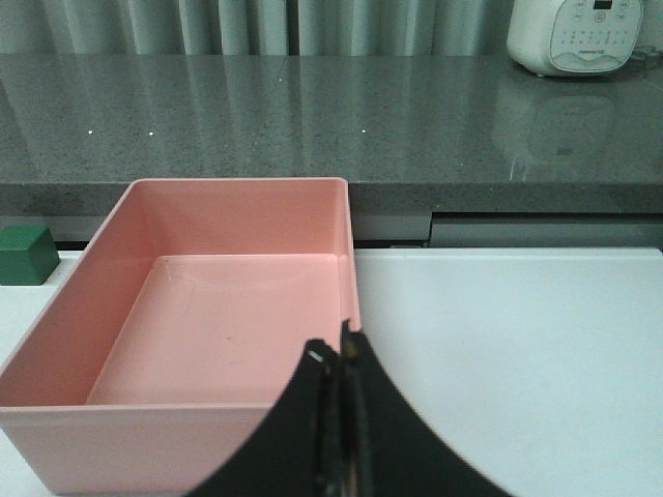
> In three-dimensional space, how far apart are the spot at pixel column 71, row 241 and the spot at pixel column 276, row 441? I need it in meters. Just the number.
0.634
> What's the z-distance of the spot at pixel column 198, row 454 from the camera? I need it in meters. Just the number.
0.340
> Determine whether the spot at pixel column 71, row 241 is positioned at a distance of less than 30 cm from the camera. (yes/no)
no
